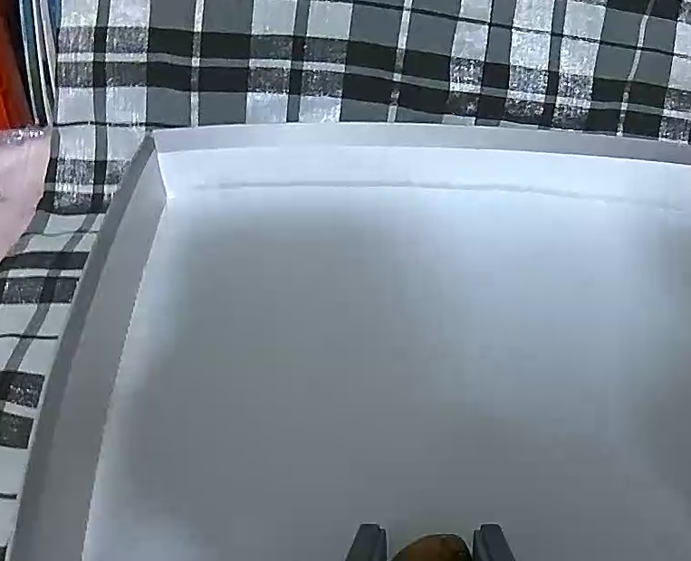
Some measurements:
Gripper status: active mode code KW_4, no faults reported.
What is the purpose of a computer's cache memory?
Cache memory stores frequently used data close to the processor so that it can be accessed more quickly.

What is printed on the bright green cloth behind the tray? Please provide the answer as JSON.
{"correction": "The cloth behind the tray is not bright green; it is black, grey and white.", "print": "plaid"}

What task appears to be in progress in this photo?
A gripper appears to be holding or picking up a brown, rounded object over a white tray.

The shallow white tray at (119, 315) — depth? Tell me briefly.
It's about 0.225 m away.

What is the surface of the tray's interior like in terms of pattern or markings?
The interior of the tray is plain and smooth, with soft shading and no printed pattern.

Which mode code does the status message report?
The status message reports mode code KW_4.

Is the spot at pixel (609, 354) less than 0.17 m from the camera?
no

